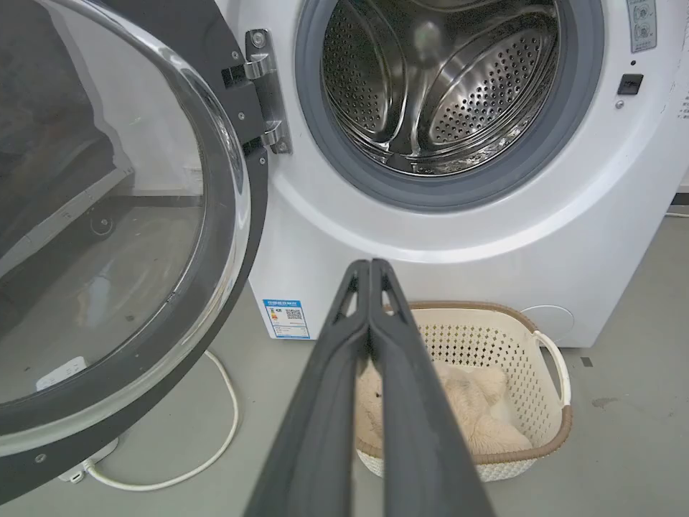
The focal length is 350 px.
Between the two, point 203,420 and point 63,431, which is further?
point 203,420

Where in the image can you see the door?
[67, 237]

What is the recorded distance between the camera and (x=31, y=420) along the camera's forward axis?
23.9 cm

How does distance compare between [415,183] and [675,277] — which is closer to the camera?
[415,183]

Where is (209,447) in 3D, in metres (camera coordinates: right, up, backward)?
(-0.219, -0.308, -0.594)

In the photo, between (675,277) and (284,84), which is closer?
(284,84)

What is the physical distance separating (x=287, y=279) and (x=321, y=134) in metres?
0.250

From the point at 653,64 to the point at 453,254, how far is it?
0.322 metres

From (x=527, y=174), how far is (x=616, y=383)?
43.8cm

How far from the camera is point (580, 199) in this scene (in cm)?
42.9

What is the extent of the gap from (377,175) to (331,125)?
3.60 inches

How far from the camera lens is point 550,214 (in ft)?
1.488

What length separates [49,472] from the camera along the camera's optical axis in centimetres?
31.7

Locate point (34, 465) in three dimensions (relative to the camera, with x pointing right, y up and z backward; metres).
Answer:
(-0.258, -0.172, -0.305)

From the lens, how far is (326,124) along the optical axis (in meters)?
0.433

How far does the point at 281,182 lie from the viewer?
1.603 ft

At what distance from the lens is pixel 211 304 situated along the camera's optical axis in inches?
12.72

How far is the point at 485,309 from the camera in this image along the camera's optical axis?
553 mm
